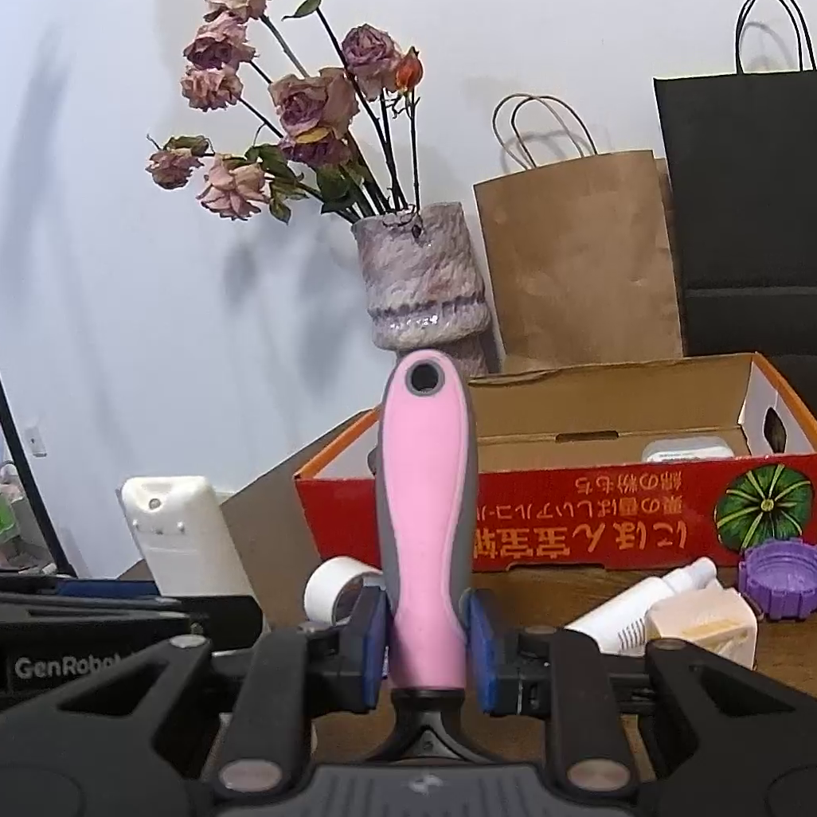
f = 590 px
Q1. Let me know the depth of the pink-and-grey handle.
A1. 0.170 m

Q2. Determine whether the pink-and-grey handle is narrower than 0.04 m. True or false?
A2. true

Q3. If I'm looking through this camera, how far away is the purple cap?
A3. 0.261 m

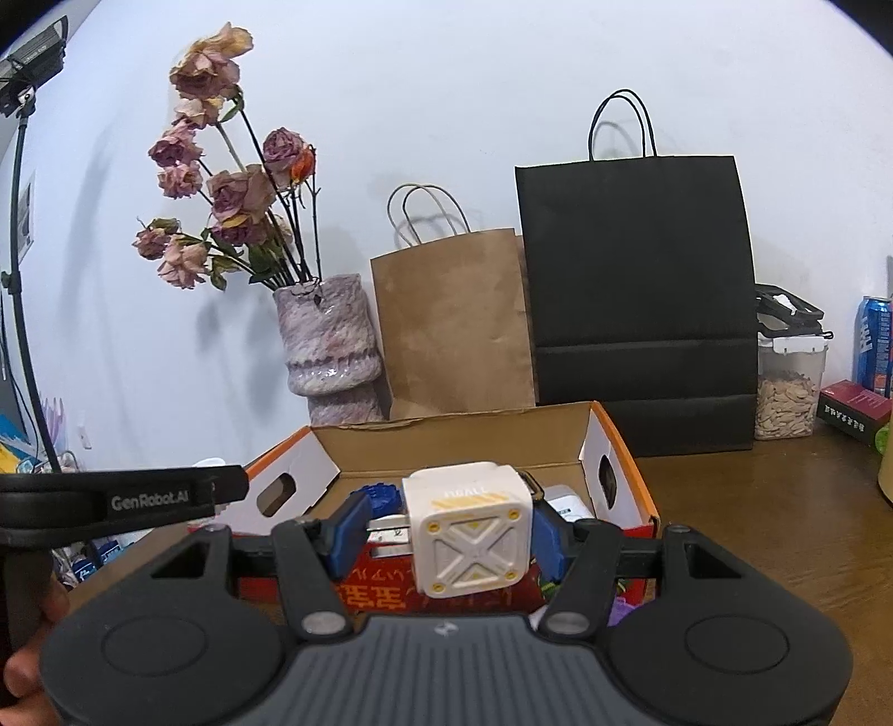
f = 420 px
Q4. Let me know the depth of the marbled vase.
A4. 0.518 m

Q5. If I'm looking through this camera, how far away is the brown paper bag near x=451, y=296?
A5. 0.503 m

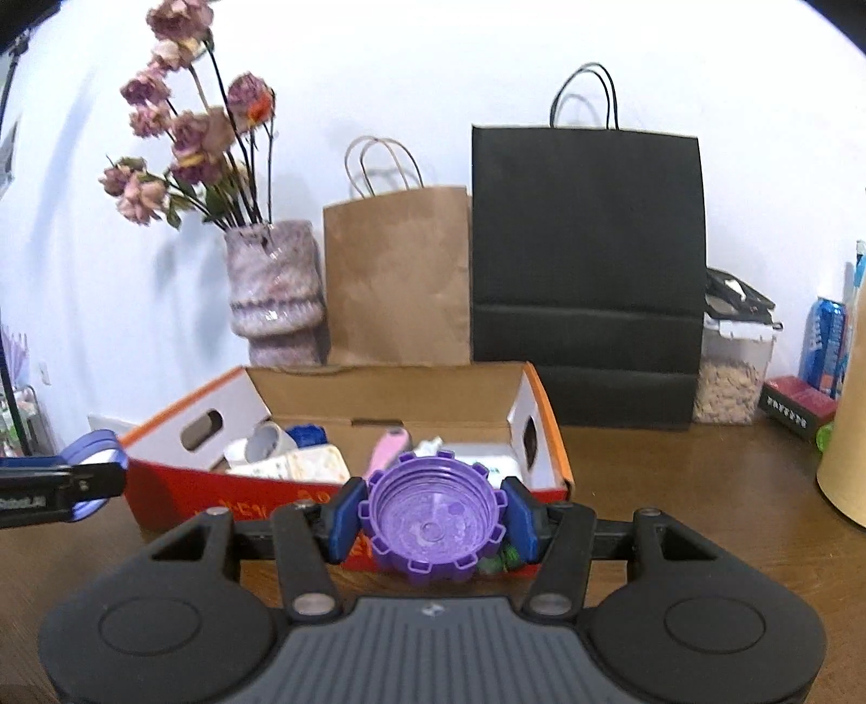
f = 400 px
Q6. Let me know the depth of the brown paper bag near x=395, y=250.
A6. 0.474 m

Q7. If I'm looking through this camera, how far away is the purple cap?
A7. 0.120 m

